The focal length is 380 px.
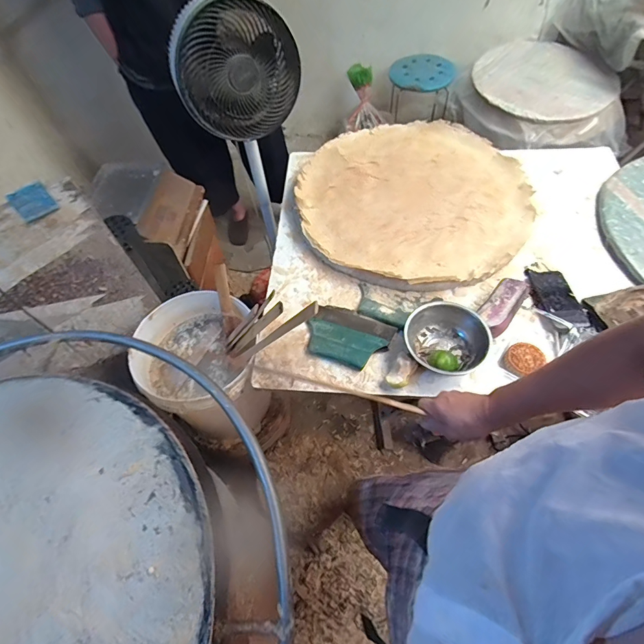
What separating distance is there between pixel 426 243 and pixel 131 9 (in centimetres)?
112.1

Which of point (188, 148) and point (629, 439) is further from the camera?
point (188, 148)

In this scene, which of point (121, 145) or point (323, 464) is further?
point (121, 145)

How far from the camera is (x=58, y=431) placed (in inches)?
22.54

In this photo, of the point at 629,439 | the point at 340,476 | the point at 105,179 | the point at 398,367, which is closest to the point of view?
the point at 629,439

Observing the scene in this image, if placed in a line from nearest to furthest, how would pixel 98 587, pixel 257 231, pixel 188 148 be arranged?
pixel 98 587 → pixel 188 148 → pixel 257 231

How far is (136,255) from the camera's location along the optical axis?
1041 mm

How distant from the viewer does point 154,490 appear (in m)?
0.53

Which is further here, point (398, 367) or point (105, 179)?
point (105, 179)

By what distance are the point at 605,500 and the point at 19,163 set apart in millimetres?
1616

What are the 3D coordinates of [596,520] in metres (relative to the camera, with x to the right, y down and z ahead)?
(0.148, 0.107, 0.206)

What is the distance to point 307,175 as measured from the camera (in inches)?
42.43

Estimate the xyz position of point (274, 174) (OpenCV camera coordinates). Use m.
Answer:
(-0.204, -0.638, 1.663)

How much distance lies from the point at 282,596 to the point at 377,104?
2301mm

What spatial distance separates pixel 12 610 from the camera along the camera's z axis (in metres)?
0.46

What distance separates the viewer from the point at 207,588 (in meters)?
0.46

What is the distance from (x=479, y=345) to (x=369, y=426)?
69.0 cm

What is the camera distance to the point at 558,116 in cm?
159.0

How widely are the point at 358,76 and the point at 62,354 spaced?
185.3cm

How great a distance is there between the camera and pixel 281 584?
0.48 meters

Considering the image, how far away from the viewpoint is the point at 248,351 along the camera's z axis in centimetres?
78.7

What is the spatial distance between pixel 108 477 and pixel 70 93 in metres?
1.54

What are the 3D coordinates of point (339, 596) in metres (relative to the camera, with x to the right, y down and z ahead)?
(0.053, 0.823, 1.153)
